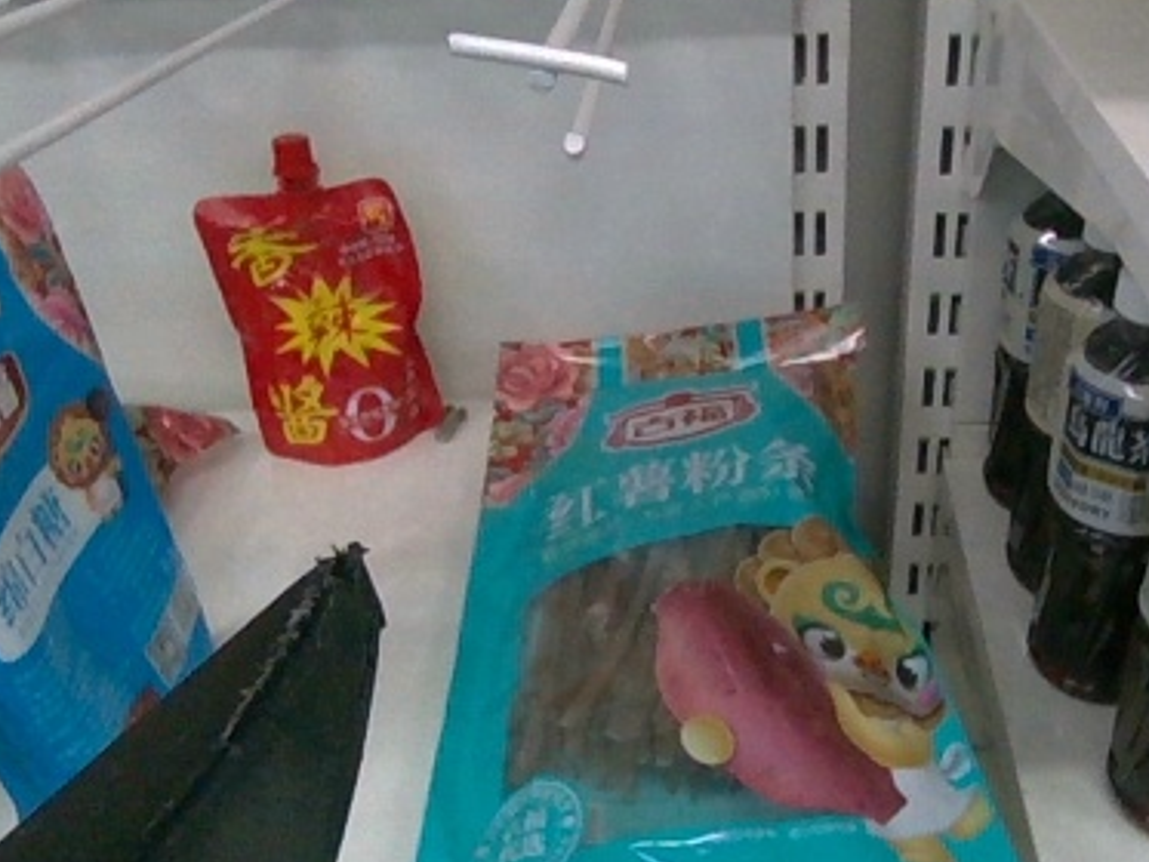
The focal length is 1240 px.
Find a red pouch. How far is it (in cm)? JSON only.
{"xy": [312, 260], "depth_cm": 60.3}
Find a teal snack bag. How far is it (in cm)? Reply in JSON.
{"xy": [710, 789], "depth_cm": 41.1}
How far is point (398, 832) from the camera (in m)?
0.447
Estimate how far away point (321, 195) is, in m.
0.591
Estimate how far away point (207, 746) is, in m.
0.075
